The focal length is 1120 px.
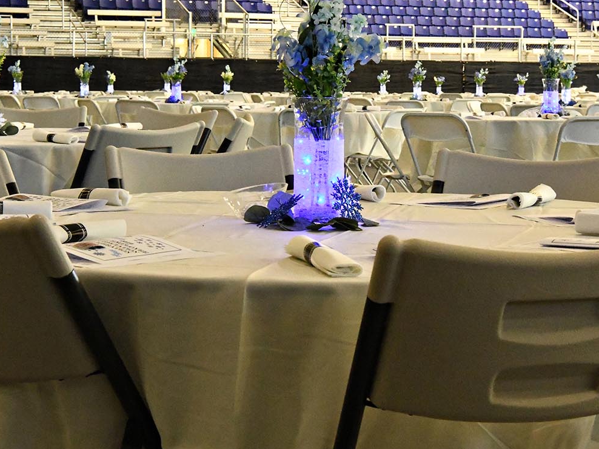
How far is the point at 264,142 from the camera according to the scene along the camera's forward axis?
7.64 metres

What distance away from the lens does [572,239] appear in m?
1.96

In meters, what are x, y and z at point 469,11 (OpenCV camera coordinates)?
(3.09, -3.88, 20.14)

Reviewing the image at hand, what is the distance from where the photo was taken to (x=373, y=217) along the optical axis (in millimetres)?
2301

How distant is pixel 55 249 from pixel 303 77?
0.78m

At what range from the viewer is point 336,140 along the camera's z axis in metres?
2.17

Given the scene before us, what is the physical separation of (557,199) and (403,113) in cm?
371

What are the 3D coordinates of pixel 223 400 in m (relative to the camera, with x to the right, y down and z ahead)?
(-0.11, 0.25, 1.60)

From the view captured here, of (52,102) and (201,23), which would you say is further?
(201,23)

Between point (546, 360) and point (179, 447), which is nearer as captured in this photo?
point (546, 360)

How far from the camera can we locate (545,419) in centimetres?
140

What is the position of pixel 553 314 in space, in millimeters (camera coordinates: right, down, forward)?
(309, 110, 1355)

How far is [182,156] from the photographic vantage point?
312 cm

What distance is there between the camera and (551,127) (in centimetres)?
602

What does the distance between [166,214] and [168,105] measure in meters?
6.35

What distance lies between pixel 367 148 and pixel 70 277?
627 cm

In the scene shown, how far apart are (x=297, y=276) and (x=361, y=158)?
6937 mm

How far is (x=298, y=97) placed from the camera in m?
2.14

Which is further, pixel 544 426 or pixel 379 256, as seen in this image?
pixel 544 426

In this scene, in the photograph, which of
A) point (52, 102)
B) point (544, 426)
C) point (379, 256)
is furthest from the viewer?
point (52, 102)

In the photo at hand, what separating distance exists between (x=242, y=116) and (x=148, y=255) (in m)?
5.62

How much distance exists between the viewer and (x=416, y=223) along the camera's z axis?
87.0 inches

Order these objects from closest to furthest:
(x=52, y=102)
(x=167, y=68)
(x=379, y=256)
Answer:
(x=379, y=256), (x=52, y=102), (x=167, y=68)
